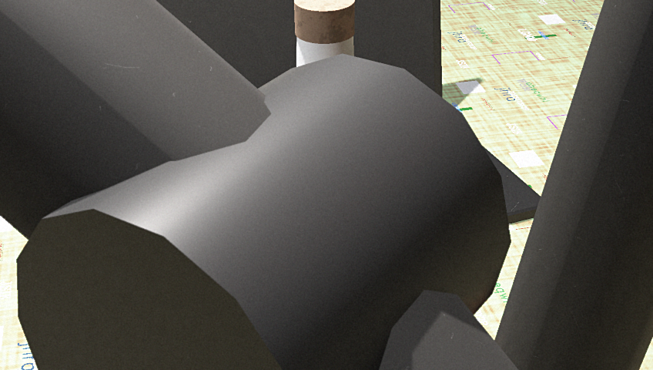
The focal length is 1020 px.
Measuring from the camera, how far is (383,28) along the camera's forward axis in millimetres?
984

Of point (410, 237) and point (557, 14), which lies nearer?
point (410, 237)

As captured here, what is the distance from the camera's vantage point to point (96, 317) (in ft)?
0.840

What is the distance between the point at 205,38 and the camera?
920 mm

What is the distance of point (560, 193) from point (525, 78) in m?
0.775

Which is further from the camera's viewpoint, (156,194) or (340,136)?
(340,136)

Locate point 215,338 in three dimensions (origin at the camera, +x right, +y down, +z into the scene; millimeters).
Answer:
(-25, 35, 231)

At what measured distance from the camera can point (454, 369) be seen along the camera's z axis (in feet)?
0.844

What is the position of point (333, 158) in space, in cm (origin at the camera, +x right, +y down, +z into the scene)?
(0.2, -0.7, 26.3)

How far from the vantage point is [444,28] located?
1.258m

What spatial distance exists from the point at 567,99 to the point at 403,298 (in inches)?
34.09

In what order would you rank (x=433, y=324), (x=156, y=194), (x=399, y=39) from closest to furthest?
(x=156, y=194) < (x=433, y=324) < (x=399, y=39)

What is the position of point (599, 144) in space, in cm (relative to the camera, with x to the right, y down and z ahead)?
(9.6, -1.4, 35.8)

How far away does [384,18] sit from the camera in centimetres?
98.1

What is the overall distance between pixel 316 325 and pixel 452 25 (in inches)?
42.12

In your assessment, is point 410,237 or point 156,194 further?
point 410,237

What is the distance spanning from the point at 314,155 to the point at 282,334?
0.177 ft

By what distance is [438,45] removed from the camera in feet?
3.328

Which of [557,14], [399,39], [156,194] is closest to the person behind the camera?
[156,194]

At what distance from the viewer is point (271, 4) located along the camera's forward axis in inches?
36.69

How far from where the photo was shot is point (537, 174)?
0.950 meters

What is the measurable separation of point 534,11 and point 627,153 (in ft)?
3.225

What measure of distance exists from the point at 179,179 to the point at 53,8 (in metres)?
0.056
